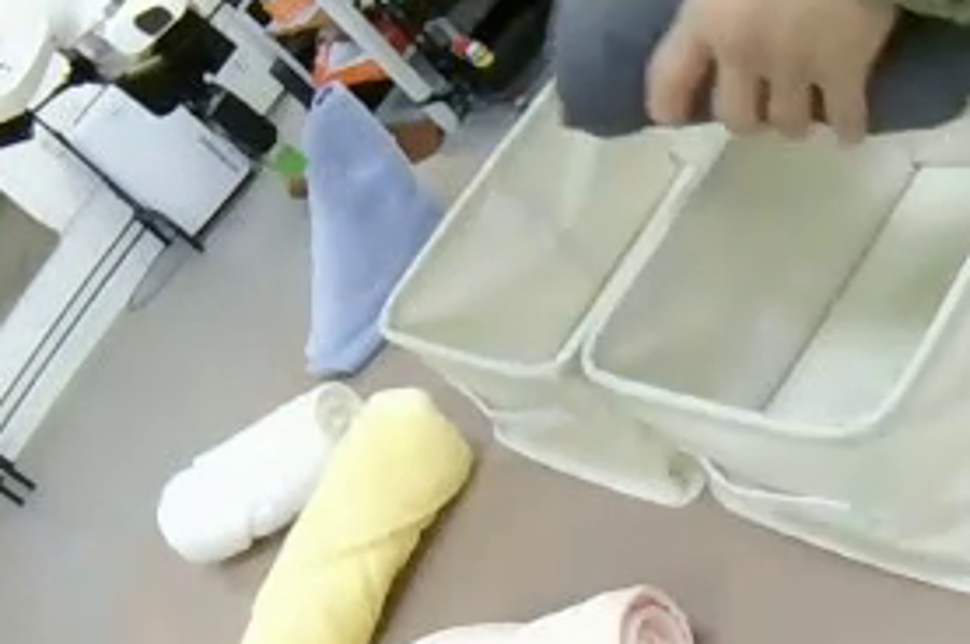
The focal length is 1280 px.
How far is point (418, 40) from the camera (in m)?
3.33
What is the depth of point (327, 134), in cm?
104.3
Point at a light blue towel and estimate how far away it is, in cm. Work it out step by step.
Pixel: (376, 215)
Edge pixels: (369, 112), (376, 350)
Apparent span = sqrt((376 - 369)**2 + (350 - 112)**2) = 238 px
Real span ~ 21.0 cm
Depth = focal length * real span / apparent span = 1280 * 21.0 / 238 = 112.9 cm
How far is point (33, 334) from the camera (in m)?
4.09
